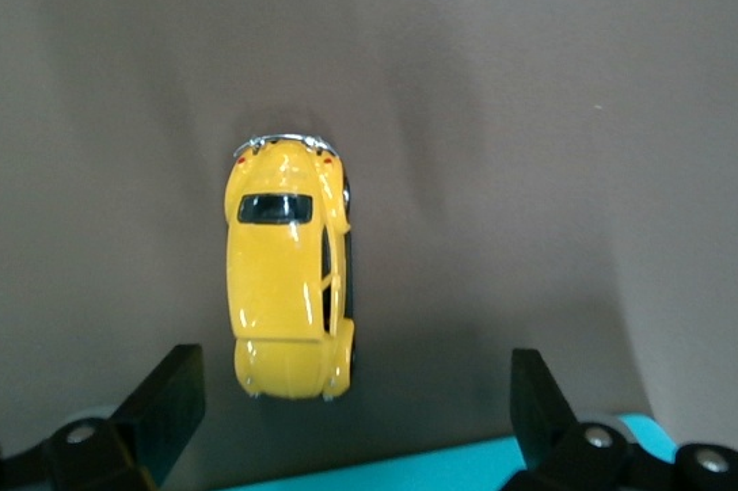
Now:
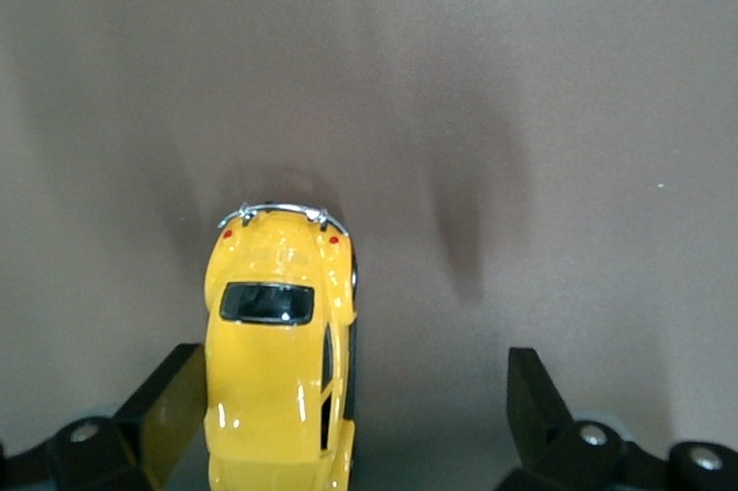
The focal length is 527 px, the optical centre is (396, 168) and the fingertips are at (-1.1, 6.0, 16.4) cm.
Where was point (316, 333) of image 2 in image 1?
[315, 231]
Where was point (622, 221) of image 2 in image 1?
[566, 140]
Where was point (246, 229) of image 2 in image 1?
[256, 156]
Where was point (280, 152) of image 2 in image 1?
[281, 94]
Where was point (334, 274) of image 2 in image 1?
[329, 189]
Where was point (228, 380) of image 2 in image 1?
[246, 271]
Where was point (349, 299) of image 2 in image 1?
[342, 212]
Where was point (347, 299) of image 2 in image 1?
[341, 211]
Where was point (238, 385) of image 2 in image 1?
[254, 275]
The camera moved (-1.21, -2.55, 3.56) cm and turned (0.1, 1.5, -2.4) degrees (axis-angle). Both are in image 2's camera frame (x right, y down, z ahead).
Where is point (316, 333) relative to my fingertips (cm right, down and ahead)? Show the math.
Match in image 1: (315, 231)
Lens distortion: small
Without the rotation = (315, 231) rotated by (-0.1, -1.5, 2.4) degrees = (298, 228)
Parallax in y = 228 - 333 = -105 px
Pixels from centre = 228 - 168 = 60 px
Depth = (focal length × move down - pixels from centre × move ahead) / parallax = (527 × (-2.55) - 60 × 3.56) / (-105) = (-1343.85 - 213.6) / (-105) = -1557.45 / (-105) = 14.8 cm
Right of the camera = (x - centre x) × depth / focal length = (316 - 396) × 14.8 / 527 = -2.2 cm
Down from the camera = (y - centre y) × depth / focal length = (333 - 168) × 14.8 / 527 = 4.6 cm
Offset = (right, down, depth) - fingertips = (-2.2, 4.6, 14.8) - (-1.1, 6.0, 16.4) = (-1.1, -1.4, -1.6) cm
Would the fingertips close on that exact spot? maybe
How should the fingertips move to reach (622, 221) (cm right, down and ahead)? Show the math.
Match in image 1: (566, 140)
Lens distortion: small
Without the rotation = (566, 140) rotated by (-0.1, -1.5, 2.4) degrees = (552, 148)
Parallax in y = 148 - 221 = -73 px
Pixels from centre = 148 - 168 = -20 px
Depth = (focal length × move down - pixels from centre × move ahead) / parallax = (527 × (-2.55) - (-20) × 3.56) / (-73) = (-1343.85 - (-71.2)) / (-73) = -1272.65 / (-73) = 17.4 cm
Right of the camera = (x - centre x) × depth / focal length = (622 - 396) × 17.4 / 527 = 7.5 cm
Down from the camera = (y - centre y) × depth / focal length = (221 - 168) × 17.4 / 527 = 1.7 cm
Offset = (right, down, depth) - fingertips = (7.5, 1.7, 17.4) - (-1.1, 6.0, 16.4) = (8.6, -4.3, 1.0) cm
Would the fingertips close on that exact spot? no
